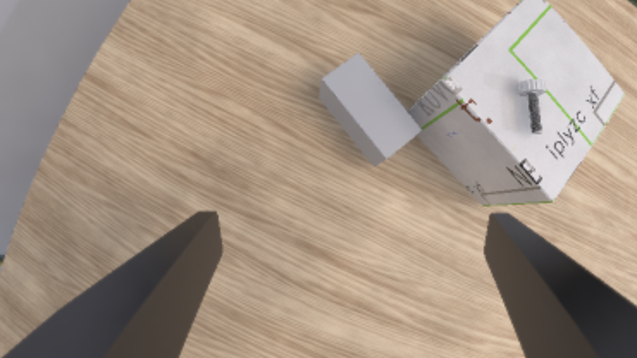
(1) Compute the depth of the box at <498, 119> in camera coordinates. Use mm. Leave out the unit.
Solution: 186
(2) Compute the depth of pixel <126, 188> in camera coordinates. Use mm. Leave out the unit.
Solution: 261
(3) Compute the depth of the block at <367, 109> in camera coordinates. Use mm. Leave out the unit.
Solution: 230
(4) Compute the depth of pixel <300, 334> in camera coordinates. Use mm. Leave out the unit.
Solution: 259
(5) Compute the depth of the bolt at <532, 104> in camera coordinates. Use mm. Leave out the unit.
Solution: 178
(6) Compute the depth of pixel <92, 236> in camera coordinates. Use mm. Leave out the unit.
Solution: 258
